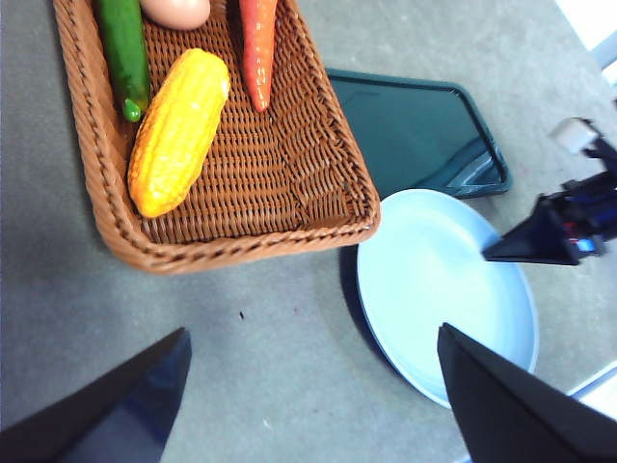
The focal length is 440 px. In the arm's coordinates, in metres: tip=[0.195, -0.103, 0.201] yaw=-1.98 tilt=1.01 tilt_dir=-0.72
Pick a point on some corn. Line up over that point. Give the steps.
Corn: pixel (178, 130)
Spot straight below the gripper: (183, 435)
Gap right in the image: about -0.045 m
Gap up in the image: about 0.171 m
Image right, in the arm's axes = (cos(yaw), sin(yaw)) = (cos(-1.98), sin(-1.98)) = (-0.398, -0.917)
Image up, in the arm's axes = (-sin(yaw), cos(yaw)) = (0.917, -0.398)
Move = gap right * image right + gap up * image up = -0.045 * (-0.398, -0.917) + 0.171 * (0.917, -0.398) = (0.175, -0.027) m
Goal = tip + move = (0.195, -0.103) + (0.175, -0.027) = (0.370, -0.130) m
Length of the move = sqrt(0.175^2 + (-0.027)^2) = 0.177 m
Lined up before the move (within 0.02 m)? 0.177 >= 0.02, so no
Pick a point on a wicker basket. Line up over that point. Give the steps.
Wicker basket: pixel (241, 251)
Spot straight below the gripper: (183, 435)
Gap right in the image: about 0.004 m
Gap up in the image: about 0.091 m
Image right, in the arm's axes = (cos(yaw), sin(yaw)) = (cos(-1.98), sin(-1.98)) = (-0.398, -0.917)
Image up, in the arm's axes = (-sin(yaw), cos(yaw)) = (0.917, -0.398)
Move = gap right * image right + gap up * image up = 0.004 * (-0.398, -0.917) + 0.091 * (0.917, -0.398) = (0.082, -0.040) m
Goal = tip + move = (0.195, -0.103) + (0.082, -0.040) = (0.277, -0.143) m
Length of the move = sqrt(0.082^2 + (-0.040)^2) = 0.091 m
Lined up before the move (within 0.02 m)? 0.091 >= 0.02, so no
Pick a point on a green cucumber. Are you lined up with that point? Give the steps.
Green cucumber: pixel (123, 48)
Spot straight below the gripper: (183, 435)
Gap right in the image: about -0.093 m
Gap up in the image: about 0.242 m
Image right, in the arm's axes = (cos(yaw), sin(yaw)) = (cos(-1.98), sin(-1.98)) = (-0.398, -0.917)
Image up, in the arm's axes = (-sin(yaw), cos(yaw)) = (0.917, -0.398)
Move = gap right * image right + gap up * image up = -0.093 * (-0.398, -0.917) + 0.242 * (0.917, -0.398) = (0.259, -0.011) m
Goal = tip + move = (0.195, -0.103) + (0.259, -0.011) = (0.454, -0.114) m
Length of the move = sqrt(0.259^2 + (-0.011)^2) = 0.259 m
Lined up (within 0.02 m)? 0.259 >= 0.02, so no
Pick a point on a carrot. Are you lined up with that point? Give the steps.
Carrot: pixel (258, 48)
Spot straight below the gripper: (183, 435)
Gap right in the image: about 0.002 m
Gap up in the image: about 0.292 m
Image right, in the arm's axes = (cos(yaw), sin(yaw)) = (cos(-1.98), sin(-1.98)) = (-0.398, -0.917)
Image up, in the arm's axes = (-sin(yaw), cos(yaw)) = (0.917, -0.398)
Move = gap right * image right + gap up * image up = 0.002 * (-0.398, -0.917) + 0.292 * (0.917, -0.398) = (0.267, -0.118) m
Goal = tip + move = (0.195, -0.103) + (0.267, -0.118) = (0.462, -0.221) m
Length of the move = sqrt(0.267^2 + (-0.118)^2) = 0.292 m
Lined up (within 0.02 m)? 0.292 >= 0.02, so no
